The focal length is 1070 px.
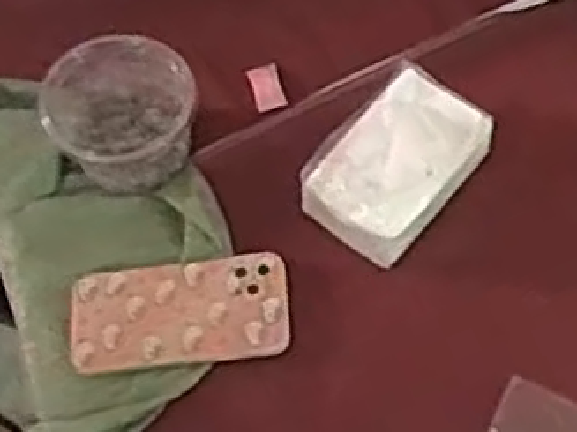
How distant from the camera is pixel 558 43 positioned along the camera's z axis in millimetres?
874

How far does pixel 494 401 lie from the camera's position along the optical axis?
0.754 meters

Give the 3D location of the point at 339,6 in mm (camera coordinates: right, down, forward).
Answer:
(43, -174, 891)

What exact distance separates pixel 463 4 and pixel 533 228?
0.662 feet

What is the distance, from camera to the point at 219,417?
77.2 centimetres

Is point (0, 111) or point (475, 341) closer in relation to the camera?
point (475, 341)

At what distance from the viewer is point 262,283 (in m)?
0.801

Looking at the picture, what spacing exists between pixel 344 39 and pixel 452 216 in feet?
0.584

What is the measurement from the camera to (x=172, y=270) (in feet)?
2.673

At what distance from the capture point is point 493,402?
0.754m

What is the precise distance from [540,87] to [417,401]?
279 millimetres

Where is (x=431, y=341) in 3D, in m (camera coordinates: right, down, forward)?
(0.104, 0.092, 0.779)

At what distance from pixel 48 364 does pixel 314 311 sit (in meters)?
0.197

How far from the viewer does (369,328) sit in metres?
0.787

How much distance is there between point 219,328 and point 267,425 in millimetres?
80

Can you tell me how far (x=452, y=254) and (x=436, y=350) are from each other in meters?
0.080

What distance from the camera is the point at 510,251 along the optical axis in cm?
80.9

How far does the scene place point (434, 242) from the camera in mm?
817

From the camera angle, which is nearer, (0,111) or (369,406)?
(369,406)

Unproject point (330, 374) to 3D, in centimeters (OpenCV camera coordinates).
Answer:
(3.1, 11.5, 77.3)
